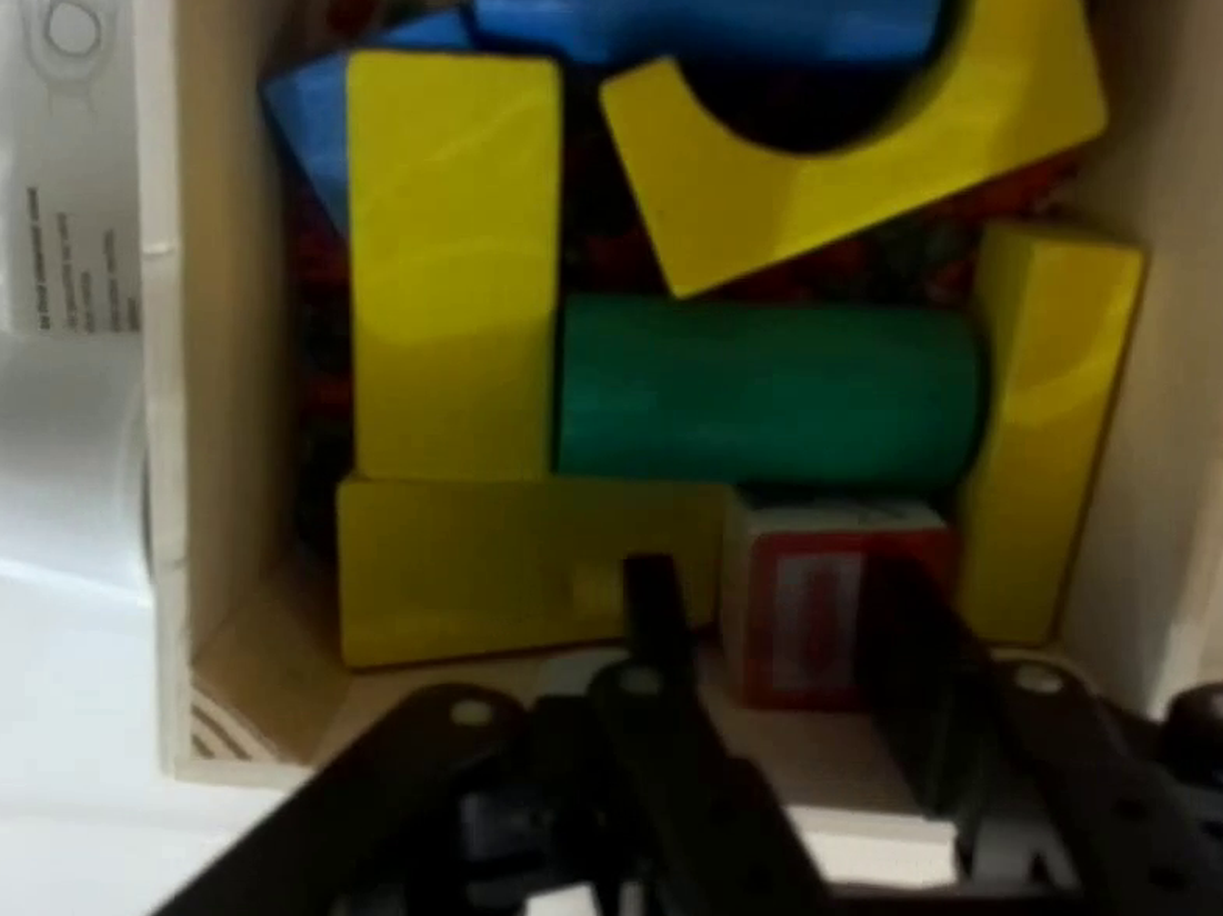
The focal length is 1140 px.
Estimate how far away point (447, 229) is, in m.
0.15
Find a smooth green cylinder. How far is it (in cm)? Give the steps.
Pixel: (821, 394)
Endpoints: (562, 383), (982, 403)
Size in pixels = √((982 − 562)² + (403 − 383)²) = 420 px
Physical size ≈ 6.0 cm
Distance = focal length × physical size / size in pixels = 1140 × 6.0 / 420 = 16.3 cm
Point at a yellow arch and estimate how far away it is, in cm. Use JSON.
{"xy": [745, 204], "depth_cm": 15.0}
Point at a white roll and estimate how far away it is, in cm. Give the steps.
Pixel: (11, 410)
Endpoints: (8, 576), (13, 334)
Size in pixels = √((13 − 8)² + (576 − 334)²) = 242 px
Physical size ≈ 3.8 cm
Distance = focal length × physical size / size in pixels = 1140 × 3.8 / 242 = 17.9 cm
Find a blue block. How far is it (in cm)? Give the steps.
Pixel: (787, 13)
Endpoints: (474, 14), (938, 14)
Size in pixels = 938 − 474 = 464 px
Physical size ≈ 5.9 cm
Distance = focal length × physical size / size in pixels = 1140 × 5.9 / 464 = 14.5 cm
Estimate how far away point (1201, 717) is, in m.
0.12
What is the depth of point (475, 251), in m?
0.15
